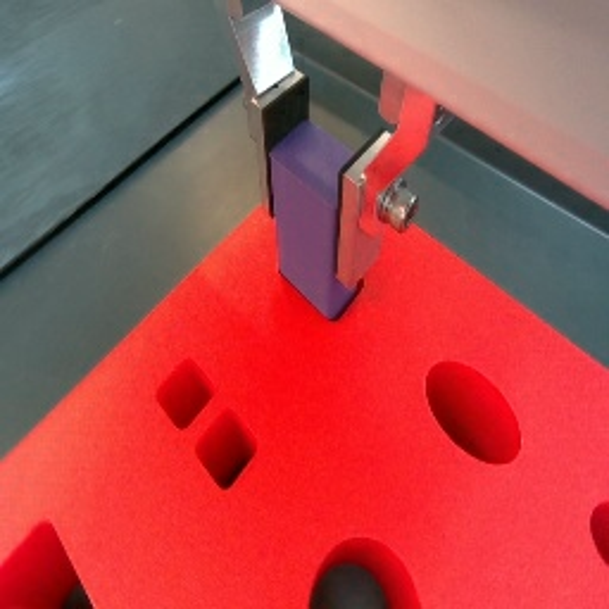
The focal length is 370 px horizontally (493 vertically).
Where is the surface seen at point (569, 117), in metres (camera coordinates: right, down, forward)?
(0.043, -0.022, 0.058)

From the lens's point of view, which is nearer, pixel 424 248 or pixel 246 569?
pixel 246 569

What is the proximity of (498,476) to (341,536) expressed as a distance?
58 mm

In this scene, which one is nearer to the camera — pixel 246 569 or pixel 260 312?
pixel 246 569

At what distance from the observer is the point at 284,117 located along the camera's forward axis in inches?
5.25

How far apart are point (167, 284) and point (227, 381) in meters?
0.099

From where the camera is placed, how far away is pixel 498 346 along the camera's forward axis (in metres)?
0.151

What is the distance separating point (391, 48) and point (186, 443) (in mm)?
114

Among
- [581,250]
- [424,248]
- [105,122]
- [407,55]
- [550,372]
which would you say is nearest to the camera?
[407,55]

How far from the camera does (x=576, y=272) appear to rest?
228 mm

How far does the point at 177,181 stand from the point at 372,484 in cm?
20.6

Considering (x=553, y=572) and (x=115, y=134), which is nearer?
(x=553, y=572)

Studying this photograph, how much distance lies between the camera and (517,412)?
139 mm

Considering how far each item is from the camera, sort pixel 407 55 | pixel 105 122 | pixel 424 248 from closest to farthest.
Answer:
1. pixel 407 55
2. pixel 424 248
3. pixel 105 122

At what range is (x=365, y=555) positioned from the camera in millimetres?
131

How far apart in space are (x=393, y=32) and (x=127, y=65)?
0.843 ft

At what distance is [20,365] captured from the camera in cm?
20.1

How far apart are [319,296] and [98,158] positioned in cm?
19.1

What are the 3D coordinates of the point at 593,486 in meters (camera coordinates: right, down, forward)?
(0.102, 0.047, 0.127)

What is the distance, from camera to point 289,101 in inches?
5.17

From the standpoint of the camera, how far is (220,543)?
0.121 metres

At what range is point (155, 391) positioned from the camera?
0.144 m

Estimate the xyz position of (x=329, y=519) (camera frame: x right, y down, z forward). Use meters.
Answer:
(0.011, 0.054, 0.124)
